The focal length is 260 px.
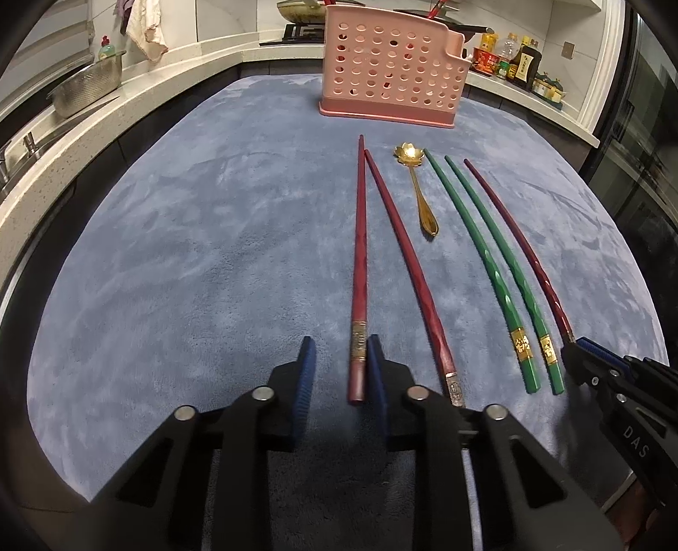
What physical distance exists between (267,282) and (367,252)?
0.062 m

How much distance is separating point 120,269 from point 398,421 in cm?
19.4

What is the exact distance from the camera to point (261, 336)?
12.5cm

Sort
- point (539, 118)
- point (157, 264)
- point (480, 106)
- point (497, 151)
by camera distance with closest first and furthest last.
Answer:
point (157, 264) → point (497, 151) → point (480, 106) → point (539, 118)

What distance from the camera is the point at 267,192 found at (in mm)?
187

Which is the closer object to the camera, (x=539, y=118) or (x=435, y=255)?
(x=435, y=255)

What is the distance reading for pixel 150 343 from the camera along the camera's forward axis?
11.5 centimetres

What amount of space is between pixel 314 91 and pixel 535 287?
401mm

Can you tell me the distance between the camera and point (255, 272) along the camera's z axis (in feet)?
0.478

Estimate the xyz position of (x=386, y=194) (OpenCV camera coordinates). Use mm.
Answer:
(35, -60, 189)

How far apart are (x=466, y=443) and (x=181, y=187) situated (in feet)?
0.829

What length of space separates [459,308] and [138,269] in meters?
0.207

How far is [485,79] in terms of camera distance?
524 mm

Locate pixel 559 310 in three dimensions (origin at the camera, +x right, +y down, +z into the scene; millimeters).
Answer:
(159, 25, 139)

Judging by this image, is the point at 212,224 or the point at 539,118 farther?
the point at 539,118

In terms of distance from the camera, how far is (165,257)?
14.8 centimetres

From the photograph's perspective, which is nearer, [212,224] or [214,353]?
[214,353]

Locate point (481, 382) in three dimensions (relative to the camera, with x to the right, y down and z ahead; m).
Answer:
(0.074, 0.056, 0.116)

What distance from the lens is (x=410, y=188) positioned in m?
0.202

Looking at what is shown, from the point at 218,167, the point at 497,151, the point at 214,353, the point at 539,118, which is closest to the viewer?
the point at 214,353

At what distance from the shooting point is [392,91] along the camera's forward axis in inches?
10.08

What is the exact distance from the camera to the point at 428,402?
7.2 cm

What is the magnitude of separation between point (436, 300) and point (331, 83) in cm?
27.0
